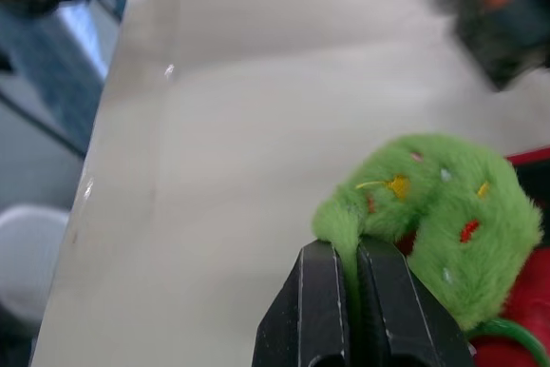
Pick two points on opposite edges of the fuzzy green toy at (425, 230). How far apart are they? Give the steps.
True span ≈ 5.1 cm
Endpoints: (313, 220), (540, 241)
Span in the image = √((540 - 313)² + (241 - 220)²) = 228 px
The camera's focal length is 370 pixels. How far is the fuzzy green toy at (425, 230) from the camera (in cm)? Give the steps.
Depth = focal length · true span / span in the image = 370 · 5.1 / 228 = 8.3 cm
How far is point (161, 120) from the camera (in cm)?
15.9
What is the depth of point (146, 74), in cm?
17.5
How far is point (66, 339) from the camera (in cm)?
11.2
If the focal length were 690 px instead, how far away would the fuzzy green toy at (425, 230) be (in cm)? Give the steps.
Depth = focal length · true span / span in the image = 690 · 5.1 / 228 = 15.4 cm
